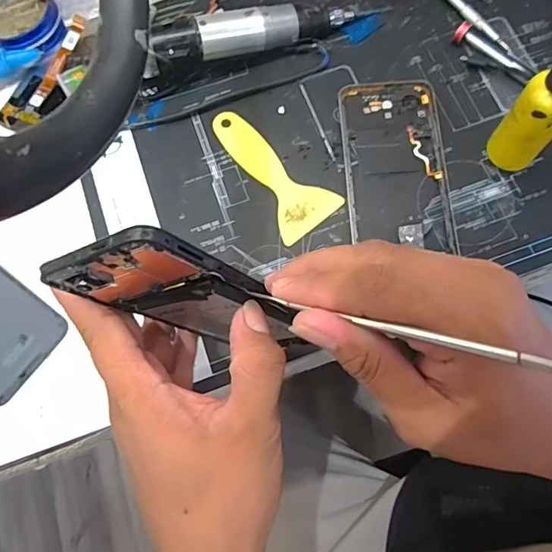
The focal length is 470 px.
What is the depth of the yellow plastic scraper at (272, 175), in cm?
37.2
